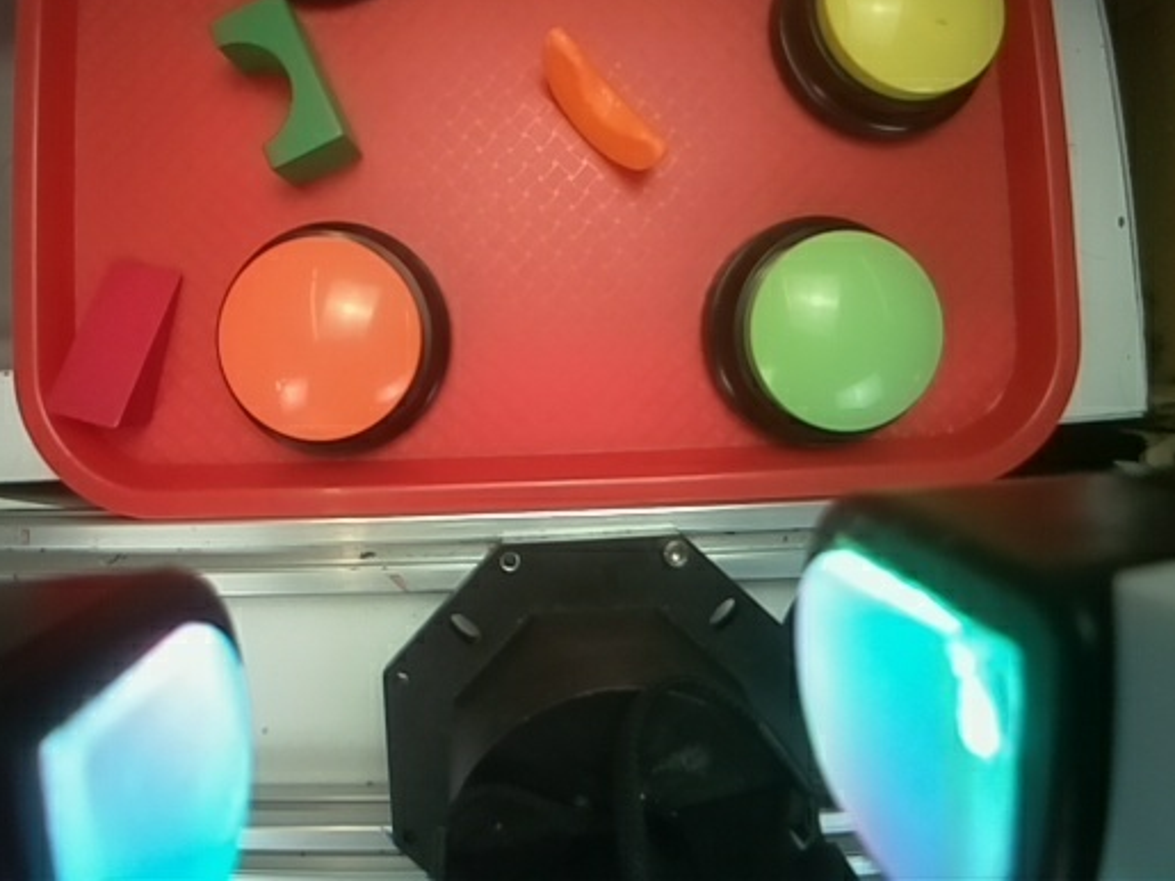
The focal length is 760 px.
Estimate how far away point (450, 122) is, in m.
0.30
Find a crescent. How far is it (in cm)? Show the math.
Position in the image: (605, 103)
Endpoints: (544, 52), (651, 170)
Size in the image = √((651 - 544)² + (170 - 52)²) = 159 px
Actual size ≈ 6.2 cm
Distance from the camera = focal length × actual size / size in the image = 760 × 6.2 / 159 = 29.6 cm
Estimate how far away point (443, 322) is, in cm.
28.3
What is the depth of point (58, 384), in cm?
28.1
